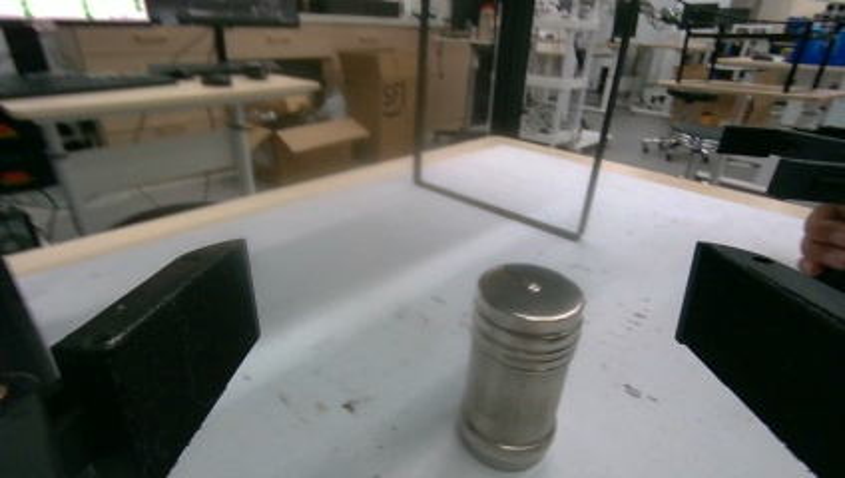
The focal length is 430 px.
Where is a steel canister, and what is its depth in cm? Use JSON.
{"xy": [529, 301], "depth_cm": 15.6}
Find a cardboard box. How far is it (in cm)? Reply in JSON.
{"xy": [379, 70], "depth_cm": 244.0}
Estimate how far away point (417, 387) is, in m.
0.222
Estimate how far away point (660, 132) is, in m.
3.890
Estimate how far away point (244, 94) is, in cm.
121.8
